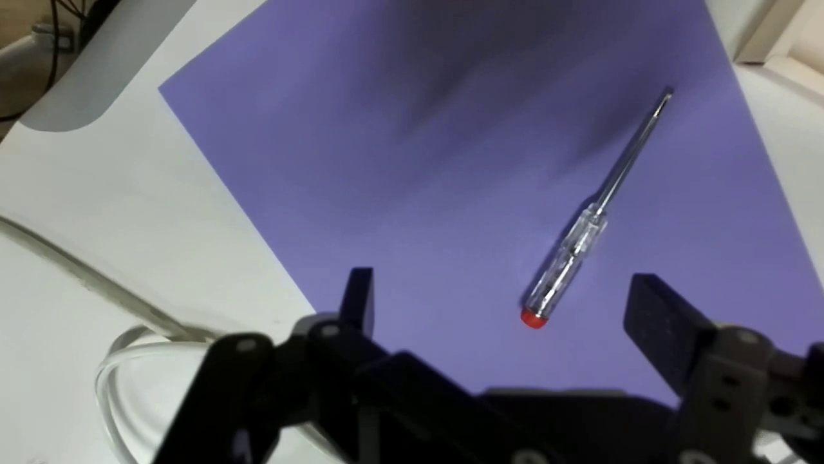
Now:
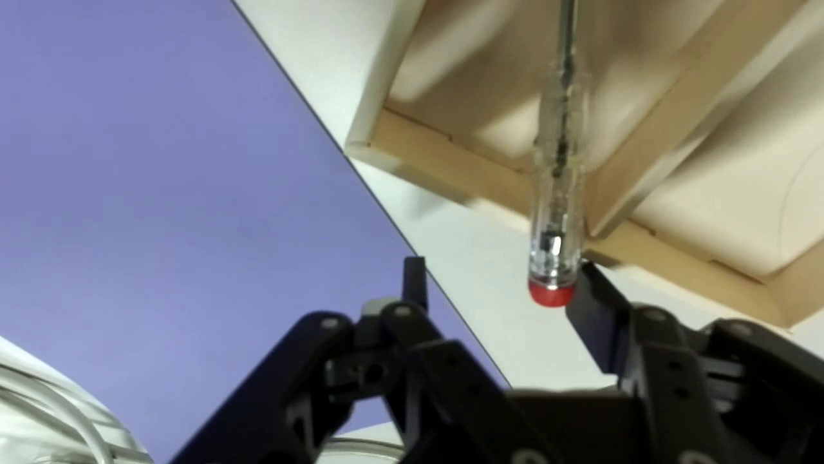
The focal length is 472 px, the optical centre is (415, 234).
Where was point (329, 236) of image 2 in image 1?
[703, 167]
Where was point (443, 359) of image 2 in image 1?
on the gripper
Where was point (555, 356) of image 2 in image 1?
out of view
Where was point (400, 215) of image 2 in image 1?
[775, 138]
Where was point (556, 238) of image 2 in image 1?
moved
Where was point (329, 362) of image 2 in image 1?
on the gripper
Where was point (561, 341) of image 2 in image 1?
out of view
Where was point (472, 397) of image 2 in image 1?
on the gripper
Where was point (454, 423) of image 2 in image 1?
on the gripper
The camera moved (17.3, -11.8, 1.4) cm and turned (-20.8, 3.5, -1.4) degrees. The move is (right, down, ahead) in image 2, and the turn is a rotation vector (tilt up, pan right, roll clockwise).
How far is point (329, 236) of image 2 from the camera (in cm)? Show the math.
Match in image 1: (703, 167)
Lens distortion: small
With the camera's turn undone = (703, 167) rotated by (20.8, -3.5, 1.4) degrees = (701, -12)
Parallax in x = 701 - 329 = 372 px
Pixels from centre = 701 - 415 = 286 px
Depth = (focal length · move right - pixels from centre · move ahead) / parallax = (472 · 17.3 - 286 · 1.4) / 372 = (8165.6 - 400.4) / 372 = 7765.2 / 372 = 20.9 cm
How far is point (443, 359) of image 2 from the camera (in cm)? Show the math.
Match in image 1: it moves with the camera, so can't triangulate
Depth ≈ 9.7 cm
